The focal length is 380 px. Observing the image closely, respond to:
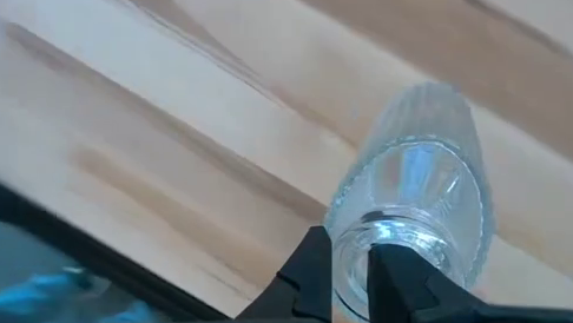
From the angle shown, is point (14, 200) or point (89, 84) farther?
point (14, 200)

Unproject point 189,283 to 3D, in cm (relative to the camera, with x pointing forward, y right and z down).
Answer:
(24.1, -6.1, 7.7)

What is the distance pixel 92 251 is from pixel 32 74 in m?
0.11

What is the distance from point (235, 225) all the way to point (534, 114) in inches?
6.89

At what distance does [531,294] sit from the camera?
207mm

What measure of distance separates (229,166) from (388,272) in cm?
15.9

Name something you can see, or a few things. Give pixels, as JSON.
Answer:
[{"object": "clear vase", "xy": [419, 196]}]

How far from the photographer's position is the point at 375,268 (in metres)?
0.08

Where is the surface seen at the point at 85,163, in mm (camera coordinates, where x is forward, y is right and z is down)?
(239, -122, 1)

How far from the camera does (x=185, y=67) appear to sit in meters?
0.22

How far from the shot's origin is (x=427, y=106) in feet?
0.64

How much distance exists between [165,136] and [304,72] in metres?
0.09

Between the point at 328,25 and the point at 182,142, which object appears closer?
the point at 328,25

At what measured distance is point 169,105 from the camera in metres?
0.22

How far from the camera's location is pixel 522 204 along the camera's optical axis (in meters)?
0.20

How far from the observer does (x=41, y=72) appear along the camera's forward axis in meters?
0.23

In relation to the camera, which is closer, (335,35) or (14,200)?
(335,35)

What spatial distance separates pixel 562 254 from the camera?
200 mm
